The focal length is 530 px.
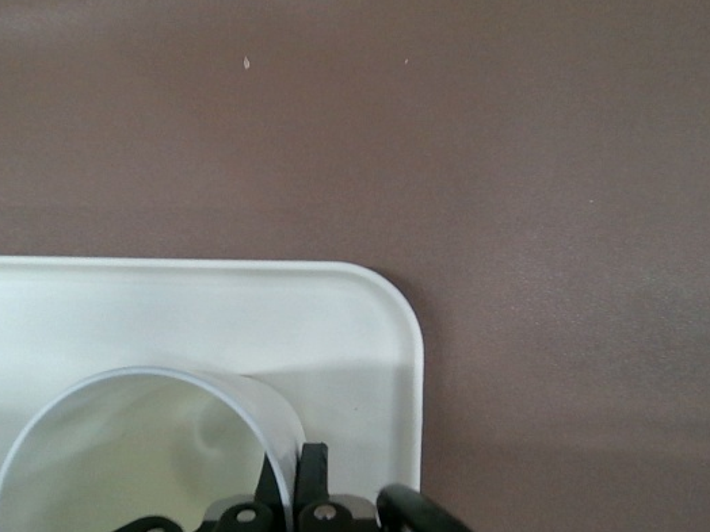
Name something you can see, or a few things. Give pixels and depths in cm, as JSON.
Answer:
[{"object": "cup", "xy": [138, 481], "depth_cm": 18.2}]

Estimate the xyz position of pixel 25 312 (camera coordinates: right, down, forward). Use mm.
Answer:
(-140, 19, 214)

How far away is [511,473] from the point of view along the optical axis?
19.5 cm

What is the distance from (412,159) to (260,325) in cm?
8.8

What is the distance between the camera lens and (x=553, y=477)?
0.635 feet

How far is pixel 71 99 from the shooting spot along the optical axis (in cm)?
22.1

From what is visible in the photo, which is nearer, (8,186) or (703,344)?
(703,344)

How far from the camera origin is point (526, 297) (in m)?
0.20

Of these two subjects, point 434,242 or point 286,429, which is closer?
point 286,429

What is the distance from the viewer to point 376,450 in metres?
0.20

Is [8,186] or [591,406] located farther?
[8,186]

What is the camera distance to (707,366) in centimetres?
19.2

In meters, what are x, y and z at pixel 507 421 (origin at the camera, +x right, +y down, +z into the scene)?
(0.057, 0.058, 0.197)

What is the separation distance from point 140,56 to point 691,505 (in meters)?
0.28

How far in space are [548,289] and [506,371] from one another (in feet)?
0.11

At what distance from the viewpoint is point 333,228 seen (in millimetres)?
207

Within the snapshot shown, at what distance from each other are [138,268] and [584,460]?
18.6 cm

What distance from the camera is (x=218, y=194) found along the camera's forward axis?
8.36 inches
